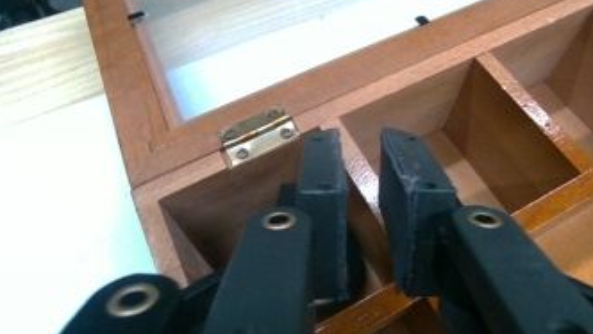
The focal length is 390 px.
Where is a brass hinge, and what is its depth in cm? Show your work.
Pixel: (267, 129)
Opposite edges: (223, 150), (292, 120)
Size in pixels = √((292 - 223)² + (150 - 120)²) = 75 px
Physical size ≈ 2.6 cm
Distance = focal length × physical size / size in pixels = 390 × 2.6 / 75 = 13.5 cm
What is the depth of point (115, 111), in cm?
14.1
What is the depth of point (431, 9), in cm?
23.1
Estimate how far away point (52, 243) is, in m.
0.17
